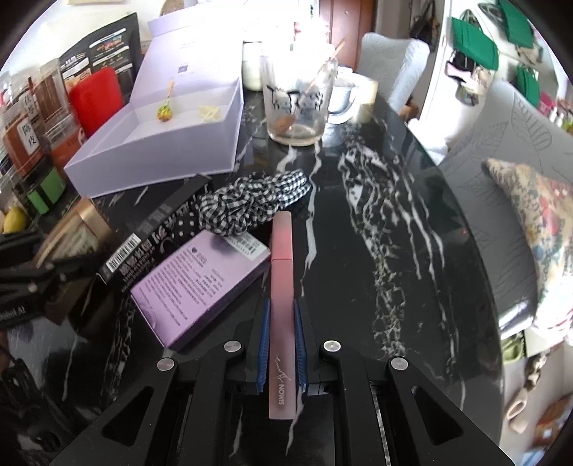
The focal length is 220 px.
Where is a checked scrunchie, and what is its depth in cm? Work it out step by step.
Location: (249, 203)
Edges: (242, 177), (263, 223)
Size in pixels = sqrt((263 - 242)^2 + (223 - 177)^2) = 51 px
Real size: about 3.6 cm
Distance = focal length * real size / size in pixels = 220 * 3.6 / 51 = 15.5 cm
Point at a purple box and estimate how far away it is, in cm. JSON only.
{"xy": [206, 274], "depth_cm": 13.0}
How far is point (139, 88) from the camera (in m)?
0.278
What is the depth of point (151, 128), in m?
0.300
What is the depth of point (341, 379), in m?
0.057
